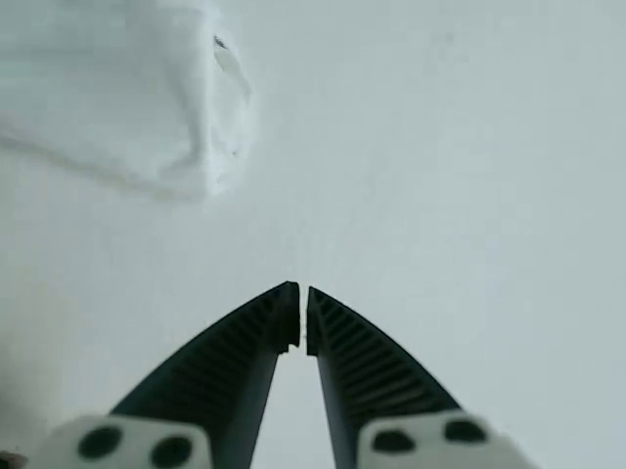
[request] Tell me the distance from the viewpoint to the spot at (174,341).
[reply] ~25.5cm
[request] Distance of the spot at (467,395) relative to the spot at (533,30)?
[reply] ~25.3cm
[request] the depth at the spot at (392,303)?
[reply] ~28.9cm
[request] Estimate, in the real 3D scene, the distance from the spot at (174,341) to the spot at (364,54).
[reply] ~20.5cm
